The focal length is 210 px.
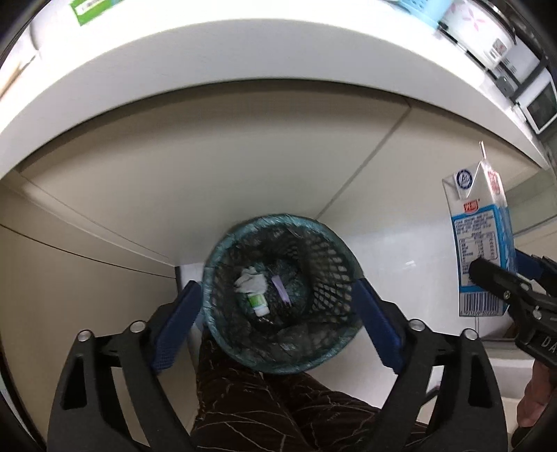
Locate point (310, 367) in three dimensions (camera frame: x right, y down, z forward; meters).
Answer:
(0.059, 0.237, 0.310)

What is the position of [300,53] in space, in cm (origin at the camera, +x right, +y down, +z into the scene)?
(1.2, -8.6, 7.8)

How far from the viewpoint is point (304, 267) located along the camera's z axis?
51.5 cm

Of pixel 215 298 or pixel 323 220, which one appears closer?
pixel 215 298

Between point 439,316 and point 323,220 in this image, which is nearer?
point 323,220

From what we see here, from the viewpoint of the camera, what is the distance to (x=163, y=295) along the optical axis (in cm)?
57.1

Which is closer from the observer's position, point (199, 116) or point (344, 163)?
point (199, 116)

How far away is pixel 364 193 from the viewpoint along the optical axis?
0.347 meters

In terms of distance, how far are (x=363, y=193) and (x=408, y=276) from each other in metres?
0.831

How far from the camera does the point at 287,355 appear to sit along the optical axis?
335mm

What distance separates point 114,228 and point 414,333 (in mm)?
387

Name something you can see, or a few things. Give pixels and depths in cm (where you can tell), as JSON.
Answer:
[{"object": "round mesh trash bin", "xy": [320, 340]}, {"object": "crumpled white tissue", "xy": [249, 283], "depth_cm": 54.2}, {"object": "small green-labelled tube", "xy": [258, 303], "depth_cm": 54.0}]

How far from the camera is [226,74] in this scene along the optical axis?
0.278ft

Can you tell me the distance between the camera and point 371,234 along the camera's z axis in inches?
37.34

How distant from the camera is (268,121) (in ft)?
0.507

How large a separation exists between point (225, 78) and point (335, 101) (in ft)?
0.301

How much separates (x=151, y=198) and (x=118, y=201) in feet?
0.152

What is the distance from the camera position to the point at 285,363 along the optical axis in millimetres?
318
